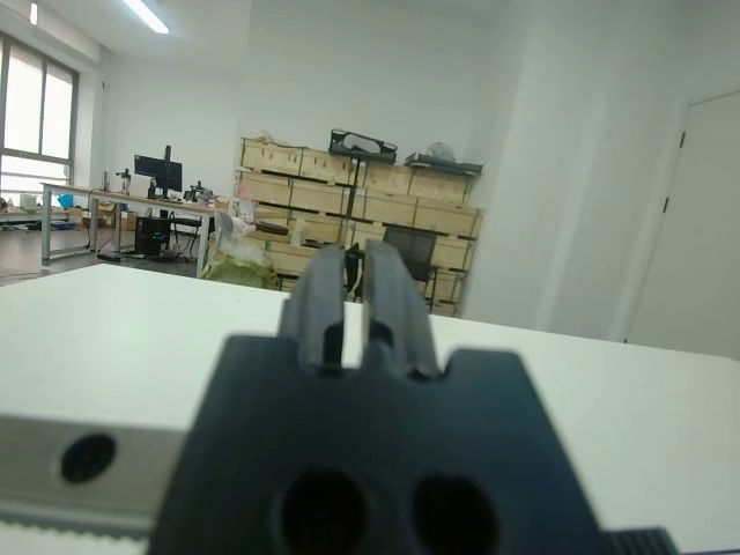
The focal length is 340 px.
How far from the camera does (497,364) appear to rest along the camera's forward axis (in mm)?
63

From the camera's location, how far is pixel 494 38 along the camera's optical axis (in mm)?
2737

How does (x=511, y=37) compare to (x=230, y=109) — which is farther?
(x=230, y=109)

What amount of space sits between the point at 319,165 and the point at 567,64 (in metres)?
1.890

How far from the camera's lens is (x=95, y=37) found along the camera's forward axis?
4171 millimetres

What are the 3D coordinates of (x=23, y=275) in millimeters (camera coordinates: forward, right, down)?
(2674, -2631, -31)

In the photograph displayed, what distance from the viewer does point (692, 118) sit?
6.523ft

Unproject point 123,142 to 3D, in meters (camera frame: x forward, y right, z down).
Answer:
(4.565, -3.091, -1.845)

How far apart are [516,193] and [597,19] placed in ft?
3.996

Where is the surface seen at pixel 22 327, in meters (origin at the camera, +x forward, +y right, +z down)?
(0.359, -0.355, 0.052)

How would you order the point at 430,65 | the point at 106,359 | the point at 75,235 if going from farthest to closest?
1. the point at 75,235
2. the point at 430,65
3. the point at 106,359

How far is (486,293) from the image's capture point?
8.719 feet

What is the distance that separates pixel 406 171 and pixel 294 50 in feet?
4.677

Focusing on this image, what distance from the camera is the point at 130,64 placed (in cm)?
443.8

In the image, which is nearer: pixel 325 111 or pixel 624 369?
pixel 624 369

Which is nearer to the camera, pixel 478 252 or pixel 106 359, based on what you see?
pixel 106 359

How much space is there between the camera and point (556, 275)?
2405 millimetres

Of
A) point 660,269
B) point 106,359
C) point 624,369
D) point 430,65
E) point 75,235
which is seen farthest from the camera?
point 75,235

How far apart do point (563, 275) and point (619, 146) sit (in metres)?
0.913

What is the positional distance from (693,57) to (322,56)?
2.586m

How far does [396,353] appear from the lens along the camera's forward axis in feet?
0.229

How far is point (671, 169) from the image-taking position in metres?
2.111

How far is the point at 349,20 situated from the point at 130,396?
11.169 ft
